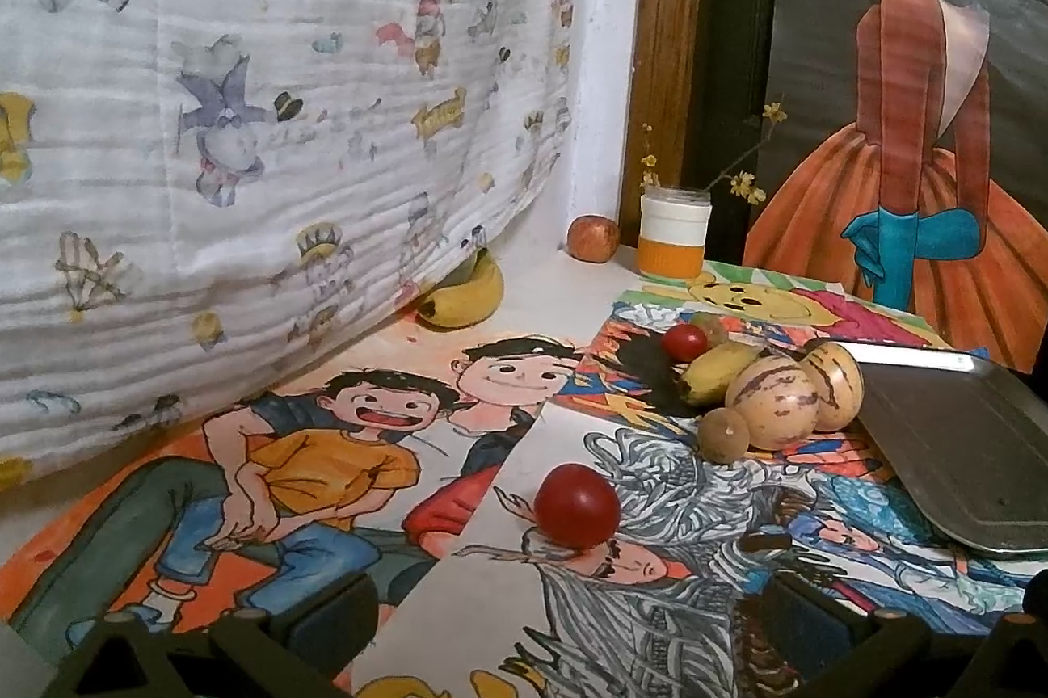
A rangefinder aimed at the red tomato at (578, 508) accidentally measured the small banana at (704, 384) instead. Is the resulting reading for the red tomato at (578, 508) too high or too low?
Too high
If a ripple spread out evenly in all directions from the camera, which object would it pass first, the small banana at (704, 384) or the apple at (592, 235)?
The small banana
